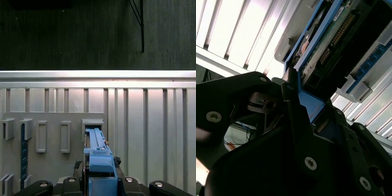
The distance from the disk at pixel (x=99, y=157) to the point at (x=127, y=36) is 117.0 centimeters.
Of the two, the point at (x=17, y=46) and the disk at pixel (x=99, y=157), the farther is the point at (x=17, y=46).
Measured from the camera, the point at (x=161, y=68) is 117.7 centimeters away.
The distance between the lens and the point at (x=158, y=81) is 33.5 centimeters.
The estimated depth of the point at (x=93, y=57) from the camera is 114.3 centimeters.
